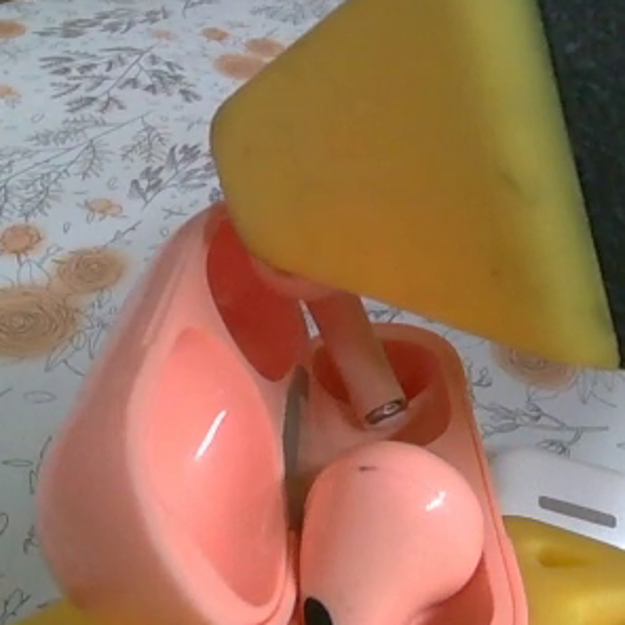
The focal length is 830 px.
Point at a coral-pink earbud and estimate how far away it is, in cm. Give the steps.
Location: (393, 531)
Endpoints: (300, 559), (480, 559)
Apparent size = 480 − 300 = 180 px
Real size ≈ 1.4 cm
Depth = focal length × real size / apparent size = 830 × 1.4 / 180 = 6.5 cm
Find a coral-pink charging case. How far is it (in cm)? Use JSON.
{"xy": [167, 541], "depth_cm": 5.1}
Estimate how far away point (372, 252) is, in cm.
6.8
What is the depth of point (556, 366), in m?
0.37
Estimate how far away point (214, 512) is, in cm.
6.2
